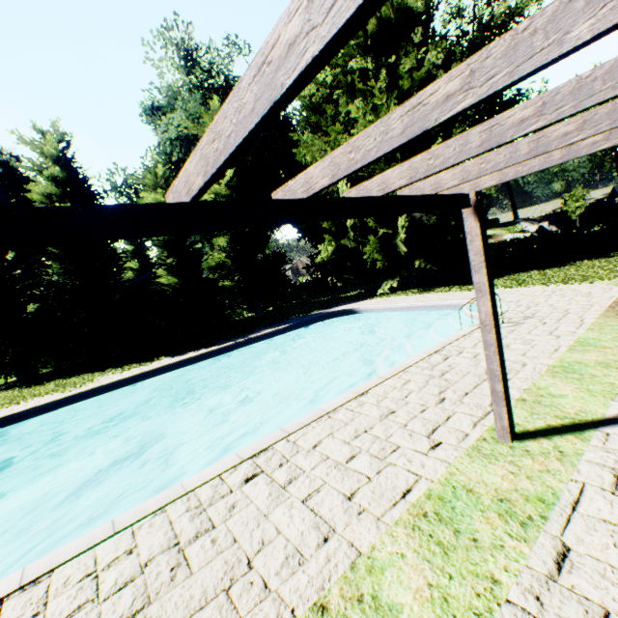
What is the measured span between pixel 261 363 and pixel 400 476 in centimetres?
1284

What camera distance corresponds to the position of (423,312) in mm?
14953

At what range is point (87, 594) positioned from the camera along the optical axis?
2932 mm

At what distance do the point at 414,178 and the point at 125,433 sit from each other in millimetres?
14176

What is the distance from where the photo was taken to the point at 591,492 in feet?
9.42

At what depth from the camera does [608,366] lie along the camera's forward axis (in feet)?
16.9

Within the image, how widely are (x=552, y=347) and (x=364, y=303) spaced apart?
43.0 feet

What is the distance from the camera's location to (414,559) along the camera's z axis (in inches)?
103

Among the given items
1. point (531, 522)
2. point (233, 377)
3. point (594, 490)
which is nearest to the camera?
point (531, 522)

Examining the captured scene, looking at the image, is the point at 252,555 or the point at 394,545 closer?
the point at 394,545

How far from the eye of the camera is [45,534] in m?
8.23

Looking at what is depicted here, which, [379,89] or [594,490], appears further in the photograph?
[379,89]

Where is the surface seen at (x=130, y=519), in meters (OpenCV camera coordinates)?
(-2.19, 2.59, 3.80)

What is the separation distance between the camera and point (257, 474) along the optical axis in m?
4.23

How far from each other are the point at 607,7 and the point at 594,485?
3764mm

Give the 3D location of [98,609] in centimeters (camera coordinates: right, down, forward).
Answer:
(-188, 268, 275)

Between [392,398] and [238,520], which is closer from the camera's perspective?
[238,520]

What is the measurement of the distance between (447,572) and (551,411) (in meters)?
2.94

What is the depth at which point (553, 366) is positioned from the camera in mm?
5559

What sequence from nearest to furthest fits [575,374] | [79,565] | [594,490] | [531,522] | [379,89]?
[531,522]
[594,490]
[79,565]
[575,374]
[379,89]

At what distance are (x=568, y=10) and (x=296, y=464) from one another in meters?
4.61

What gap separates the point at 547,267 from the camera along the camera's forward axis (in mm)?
17266

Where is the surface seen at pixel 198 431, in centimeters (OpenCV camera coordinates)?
(-429, 473, 1198)
